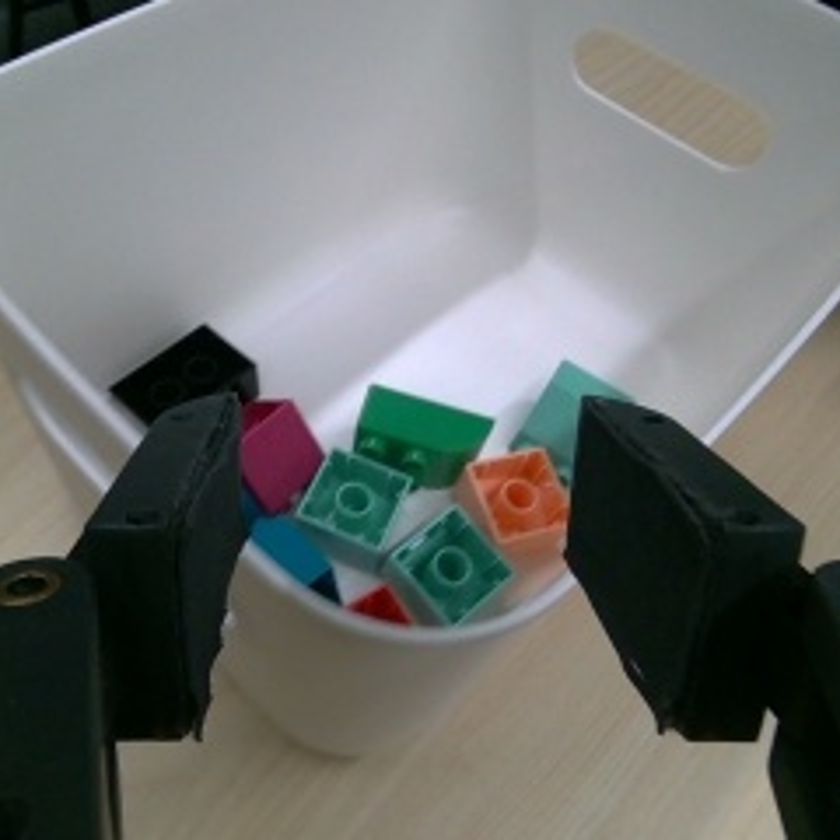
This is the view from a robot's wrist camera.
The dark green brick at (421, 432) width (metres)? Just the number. 0.028
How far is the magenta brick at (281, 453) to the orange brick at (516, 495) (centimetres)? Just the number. 8.4
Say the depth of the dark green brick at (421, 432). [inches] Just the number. 10.6
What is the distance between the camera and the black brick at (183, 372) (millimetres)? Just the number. 290
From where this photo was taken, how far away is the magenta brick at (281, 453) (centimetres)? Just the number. 27.1
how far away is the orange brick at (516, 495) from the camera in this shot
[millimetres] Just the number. 266
